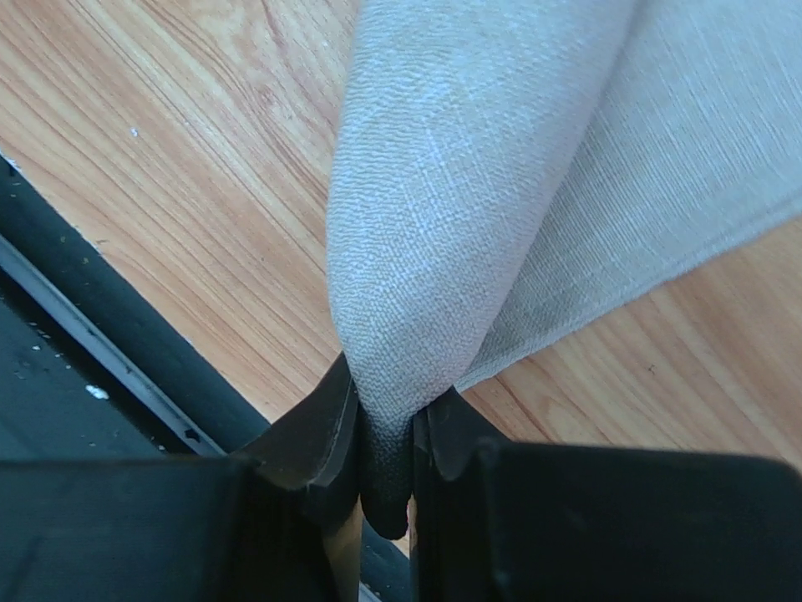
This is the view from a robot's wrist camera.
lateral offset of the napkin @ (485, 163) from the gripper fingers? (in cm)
right by 1.9 cm

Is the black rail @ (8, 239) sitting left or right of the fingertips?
left

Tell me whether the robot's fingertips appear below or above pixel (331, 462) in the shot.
above

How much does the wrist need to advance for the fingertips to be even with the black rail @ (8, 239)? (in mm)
54 mm

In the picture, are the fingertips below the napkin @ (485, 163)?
yes

